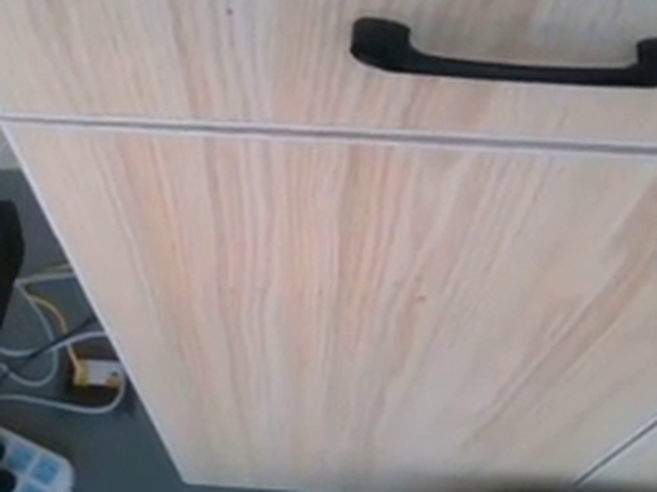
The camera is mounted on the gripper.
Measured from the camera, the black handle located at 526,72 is 31.4 centimeters away.
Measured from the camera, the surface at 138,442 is 99.9 centimeters away.
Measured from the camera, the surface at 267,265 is 47.7 centimeters away.
